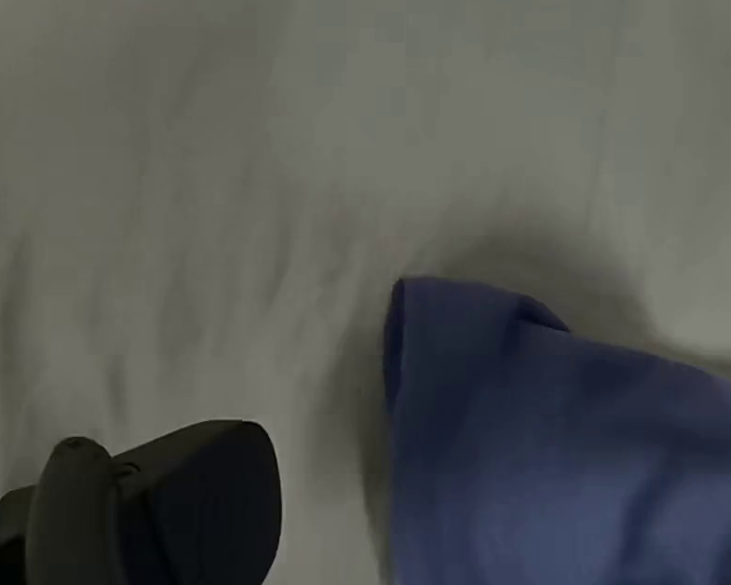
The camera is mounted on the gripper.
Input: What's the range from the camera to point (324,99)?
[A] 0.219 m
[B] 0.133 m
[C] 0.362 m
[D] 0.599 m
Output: [B]
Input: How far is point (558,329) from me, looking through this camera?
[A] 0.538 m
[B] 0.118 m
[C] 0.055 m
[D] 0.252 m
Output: [B]
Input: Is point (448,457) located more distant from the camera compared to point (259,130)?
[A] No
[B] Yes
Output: [A]
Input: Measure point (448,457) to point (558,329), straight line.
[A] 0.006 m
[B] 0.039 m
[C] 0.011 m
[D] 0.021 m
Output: [B]
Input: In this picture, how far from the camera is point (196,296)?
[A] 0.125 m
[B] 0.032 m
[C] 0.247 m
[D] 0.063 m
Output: [A]
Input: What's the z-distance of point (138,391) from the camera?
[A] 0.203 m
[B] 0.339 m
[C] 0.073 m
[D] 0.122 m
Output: [D]
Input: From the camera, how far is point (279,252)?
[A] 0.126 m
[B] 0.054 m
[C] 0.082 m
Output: [A]
